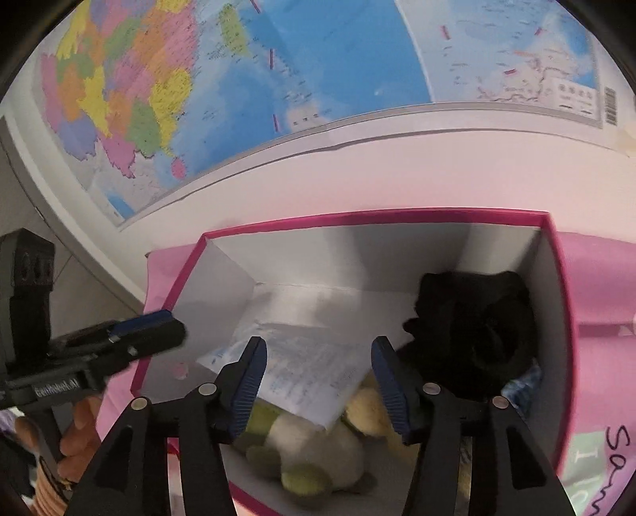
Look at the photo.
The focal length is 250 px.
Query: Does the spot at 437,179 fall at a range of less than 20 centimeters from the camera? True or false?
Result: true
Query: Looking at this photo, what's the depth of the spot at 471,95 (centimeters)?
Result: The spot at 471,95 sits about 9.4 centimeters away.
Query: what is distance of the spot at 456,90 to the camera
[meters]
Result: I'd say 0.097 meters.
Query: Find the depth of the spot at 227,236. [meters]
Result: It's roughly 0.215 meters from the lens.
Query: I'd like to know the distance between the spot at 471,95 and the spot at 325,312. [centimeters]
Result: Somewhere around 21.5 centimeters.
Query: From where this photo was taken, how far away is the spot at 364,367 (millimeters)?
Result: Its depth is about 152 millimeters.
